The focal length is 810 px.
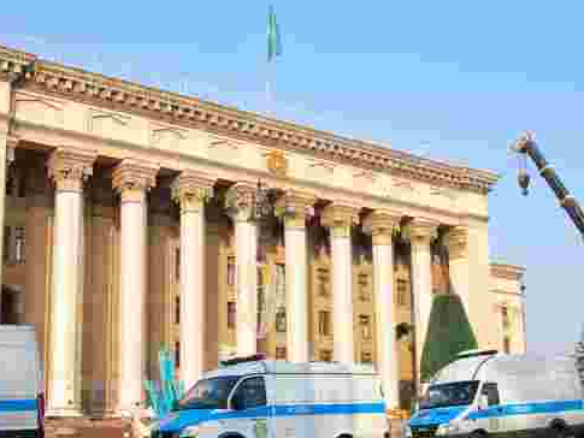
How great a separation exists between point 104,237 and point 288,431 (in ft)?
82.9

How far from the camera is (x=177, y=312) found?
139 feet

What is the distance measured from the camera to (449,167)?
177 feet

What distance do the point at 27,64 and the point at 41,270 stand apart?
9595mm

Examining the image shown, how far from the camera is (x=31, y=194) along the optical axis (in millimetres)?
38666

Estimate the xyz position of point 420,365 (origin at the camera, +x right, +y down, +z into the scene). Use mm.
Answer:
(7309, 8382, 46796)

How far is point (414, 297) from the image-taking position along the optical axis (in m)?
51.8

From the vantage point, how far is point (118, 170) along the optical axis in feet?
129

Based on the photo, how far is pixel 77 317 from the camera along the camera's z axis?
36048mm

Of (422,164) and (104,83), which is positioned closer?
(104,83)

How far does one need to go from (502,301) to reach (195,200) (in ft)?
128

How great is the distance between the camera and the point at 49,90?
3725 cm

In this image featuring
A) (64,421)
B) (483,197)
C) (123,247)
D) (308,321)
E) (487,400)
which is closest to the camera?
(487,400)

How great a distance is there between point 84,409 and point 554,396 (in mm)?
22552

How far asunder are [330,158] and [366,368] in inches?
1124

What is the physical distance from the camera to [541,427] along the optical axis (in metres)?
22.9

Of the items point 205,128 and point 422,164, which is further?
point 422,164

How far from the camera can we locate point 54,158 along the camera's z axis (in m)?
37.0

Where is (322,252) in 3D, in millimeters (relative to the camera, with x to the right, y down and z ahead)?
(1801, 2059, 50160)

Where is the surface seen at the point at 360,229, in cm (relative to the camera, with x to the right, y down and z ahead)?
(418, 67, 5081)

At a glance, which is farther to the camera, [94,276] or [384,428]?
[94,276]

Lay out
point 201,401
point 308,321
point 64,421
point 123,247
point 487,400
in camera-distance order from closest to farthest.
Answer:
point 201,401, point 487,400, point 64,421, point 123,247, point 308,321

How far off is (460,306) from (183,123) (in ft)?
58.5
